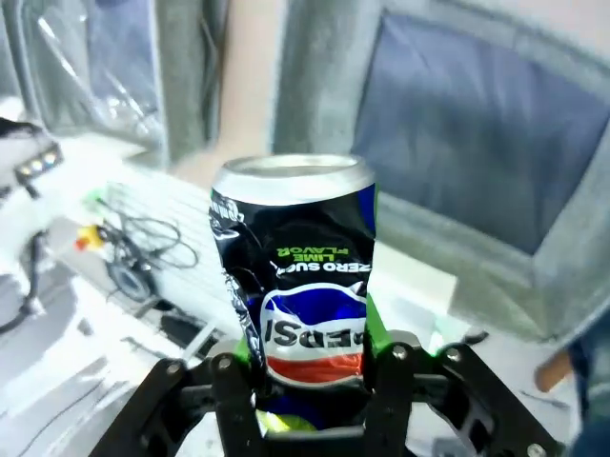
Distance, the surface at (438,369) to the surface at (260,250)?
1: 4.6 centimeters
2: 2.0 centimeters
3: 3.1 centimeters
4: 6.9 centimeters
4
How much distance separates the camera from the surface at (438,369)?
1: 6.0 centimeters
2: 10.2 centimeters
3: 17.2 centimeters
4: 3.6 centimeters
2
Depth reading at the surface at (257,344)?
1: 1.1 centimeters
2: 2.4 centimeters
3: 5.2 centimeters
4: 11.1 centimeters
4
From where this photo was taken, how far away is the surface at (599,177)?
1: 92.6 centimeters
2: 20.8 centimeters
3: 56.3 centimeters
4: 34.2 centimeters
2
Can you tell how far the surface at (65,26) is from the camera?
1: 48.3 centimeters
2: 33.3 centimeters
2
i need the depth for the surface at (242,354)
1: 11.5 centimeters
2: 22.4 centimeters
1
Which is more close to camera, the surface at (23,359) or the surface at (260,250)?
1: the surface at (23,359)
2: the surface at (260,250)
2
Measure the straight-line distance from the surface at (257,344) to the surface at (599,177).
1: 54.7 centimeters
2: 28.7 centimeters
2
